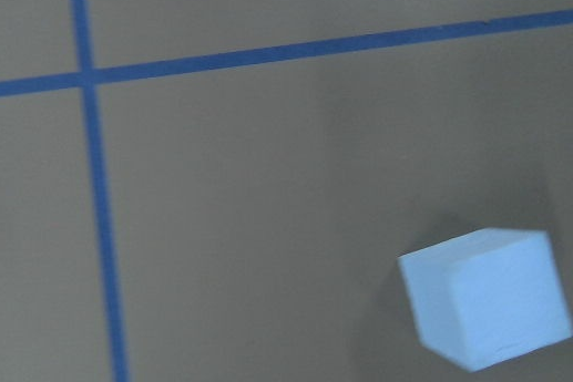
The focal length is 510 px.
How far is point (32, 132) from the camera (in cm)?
31.8
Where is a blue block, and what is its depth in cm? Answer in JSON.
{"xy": [488, 301], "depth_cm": 26.7}
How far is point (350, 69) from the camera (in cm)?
33.4
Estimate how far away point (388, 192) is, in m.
0.335
